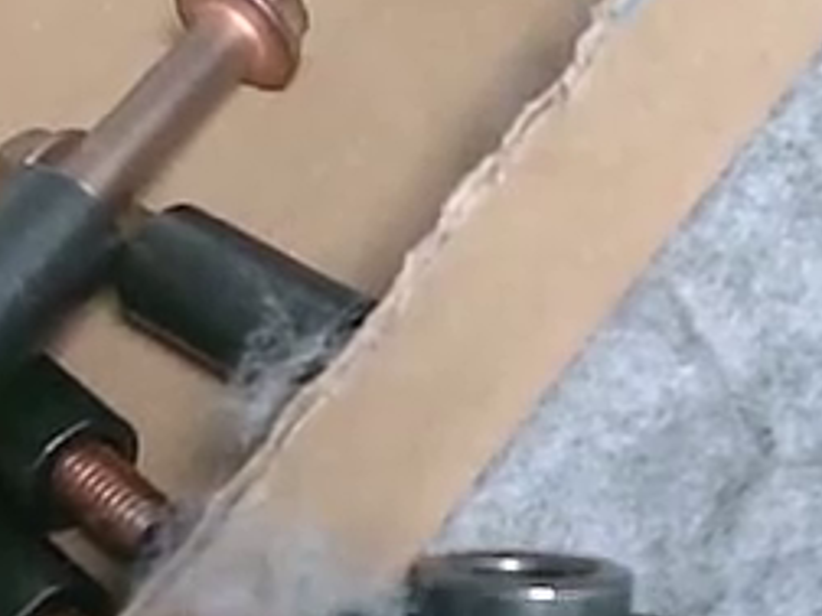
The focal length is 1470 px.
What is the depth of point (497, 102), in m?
0.22
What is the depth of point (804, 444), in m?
0.19
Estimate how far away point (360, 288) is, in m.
0.21
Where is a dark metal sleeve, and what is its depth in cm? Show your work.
Position in the image: (213, 291)
Endpoints: (201, 363), (266, 242)
Span in the image = √((266 − 201)² + (363 − 242)²) = 137 px
Physical span ≈ 1.8 cm
Depth = focal length × physical span / span in the image = 1470 × 1.8 / 137 = 19.3 cm
